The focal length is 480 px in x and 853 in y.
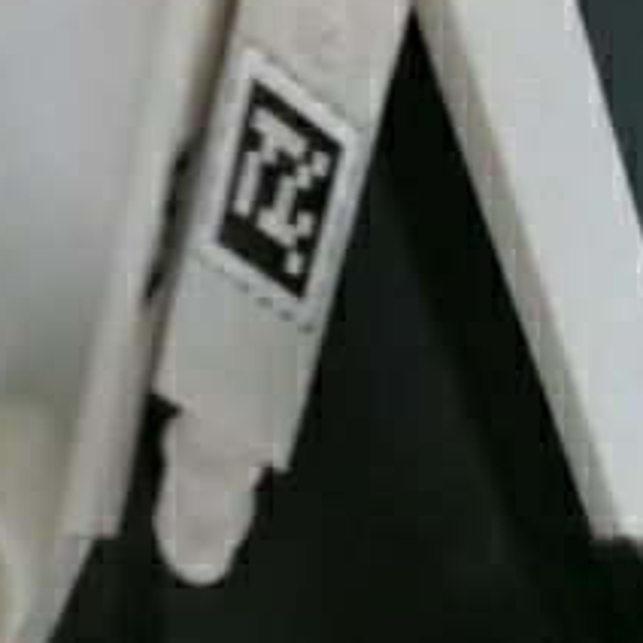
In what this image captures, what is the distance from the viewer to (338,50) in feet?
0.306

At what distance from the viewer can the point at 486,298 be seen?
0.133 meters

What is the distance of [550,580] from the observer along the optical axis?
14.9cm

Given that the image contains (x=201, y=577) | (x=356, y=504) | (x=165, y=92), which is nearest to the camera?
(x=165, y=92)

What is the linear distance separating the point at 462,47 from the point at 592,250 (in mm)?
38

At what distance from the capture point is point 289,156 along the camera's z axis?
0.096 metres

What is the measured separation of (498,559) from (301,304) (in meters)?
0.086

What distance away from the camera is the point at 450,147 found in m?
0.125

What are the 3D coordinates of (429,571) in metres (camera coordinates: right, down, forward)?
(0.033, 0.043, 0.146)

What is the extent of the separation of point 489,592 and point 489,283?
0.056 m

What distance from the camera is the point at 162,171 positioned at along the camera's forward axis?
0.093 meters

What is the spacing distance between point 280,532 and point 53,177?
0.081 m

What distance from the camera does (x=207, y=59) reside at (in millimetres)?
97

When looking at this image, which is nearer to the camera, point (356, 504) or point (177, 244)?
point (177, 244)

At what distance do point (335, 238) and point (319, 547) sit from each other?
0.066 m

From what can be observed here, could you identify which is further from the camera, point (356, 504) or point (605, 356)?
point (356, 504)

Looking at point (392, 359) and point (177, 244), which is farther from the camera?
point (392, 359)

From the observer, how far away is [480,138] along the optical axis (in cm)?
10.7

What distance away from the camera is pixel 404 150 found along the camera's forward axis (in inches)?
4.91

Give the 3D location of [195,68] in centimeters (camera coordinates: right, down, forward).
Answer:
(-2.4, -2.7, 9.2)

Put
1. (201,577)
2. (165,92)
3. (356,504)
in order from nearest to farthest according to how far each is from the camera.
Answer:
1. (165,92)
2. (201,577)
3. (356,504)

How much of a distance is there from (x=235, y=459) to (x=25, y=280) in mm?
61

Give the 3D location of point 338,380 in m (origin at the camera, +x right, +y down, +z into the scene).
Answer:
(0.005, 0.009, 0.135)
